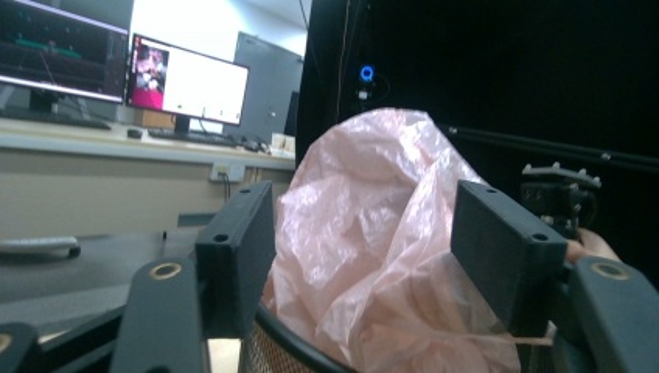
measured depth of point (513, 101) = 115 centimeters
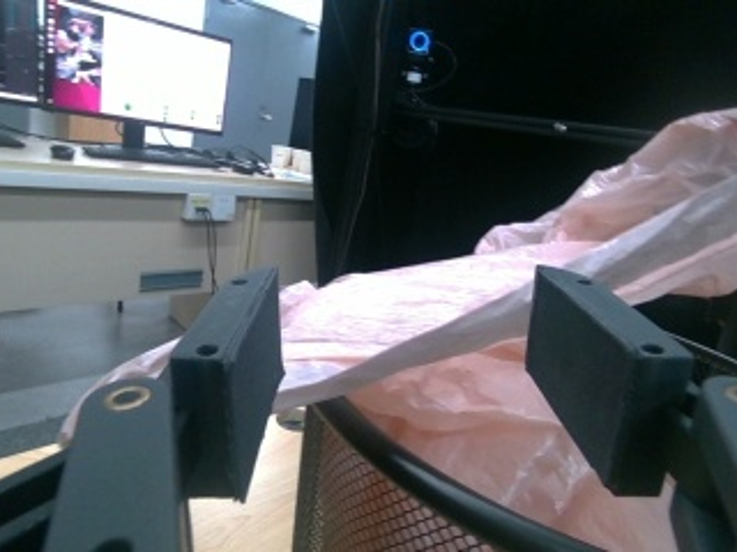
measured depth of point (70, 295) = 143 centimeters
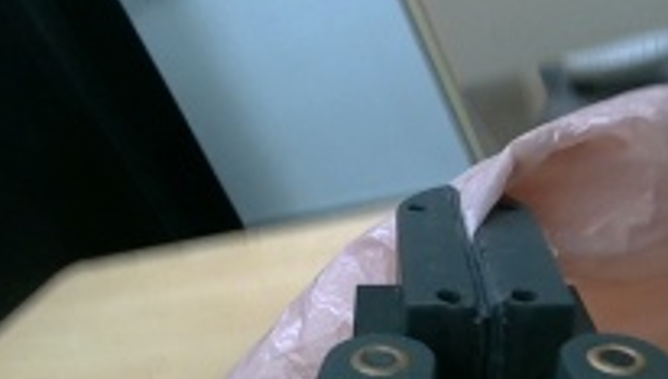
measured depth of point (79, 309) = 69 centimeters
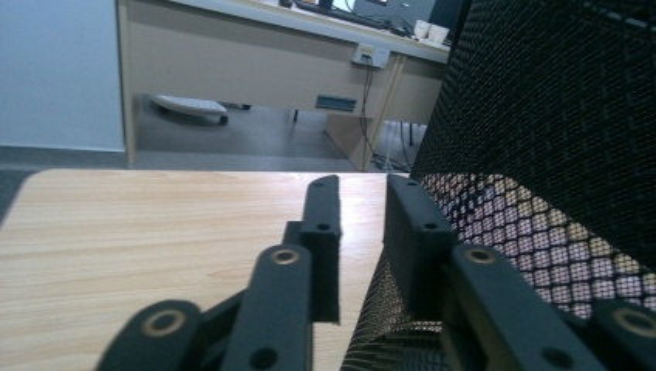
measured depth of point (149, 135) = 166 centimeters
